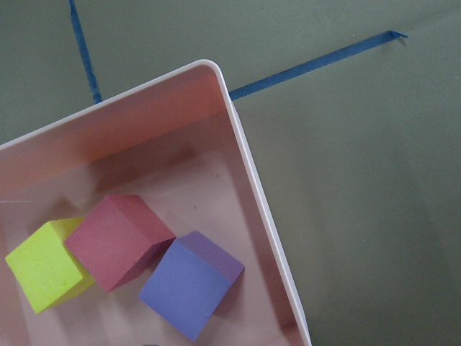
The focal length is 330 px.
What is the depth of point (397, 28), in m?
0.314
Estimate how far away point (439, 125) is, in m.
0.302
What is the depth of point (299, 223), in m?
0.322
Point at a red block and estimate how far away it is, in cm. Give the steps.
Location: (119, 239)
Opposite edges: (88, 270), (149, 208)
Apparent size = √((149 - 88)² + (270 - 208)²) = 87 px
Real size ≈ 8.1 cm
Depth = focal length · real size / apparent size = 330 · 8.1 / 87 = 30.7 cm
